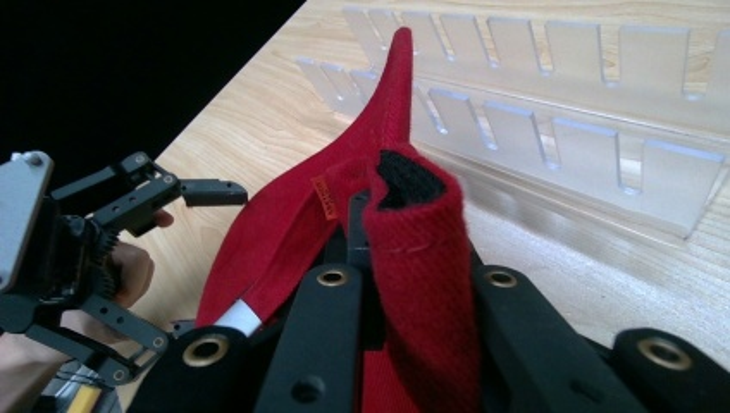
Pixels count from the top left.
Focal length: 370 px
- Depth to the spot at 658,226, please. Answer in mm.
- around 192 mm
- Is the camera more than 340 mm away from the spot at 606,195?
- nope
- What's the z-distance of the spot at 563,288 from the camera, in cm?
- around 19.7 cm
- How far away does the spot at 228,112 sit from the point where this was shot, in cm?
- around 47.1 cm
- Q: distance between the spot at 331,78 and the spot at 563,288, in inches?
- around 8.9 in
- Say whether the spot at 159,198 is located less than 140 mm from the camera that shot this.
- nope
